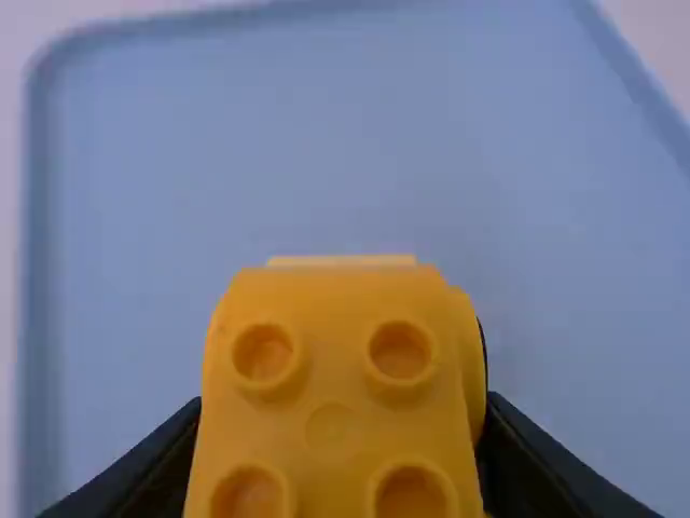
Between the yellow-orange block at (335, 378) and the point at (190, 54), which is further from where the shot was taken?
point at (190, 54)
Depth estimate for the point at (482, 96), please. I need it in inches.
7.7
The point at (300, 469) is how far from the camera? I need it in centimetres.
6.0
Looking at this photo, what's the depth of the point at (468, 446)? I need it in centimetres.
6.8
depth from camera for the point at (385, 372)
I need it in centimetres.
6.7
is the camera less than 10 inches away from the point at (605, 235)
yes
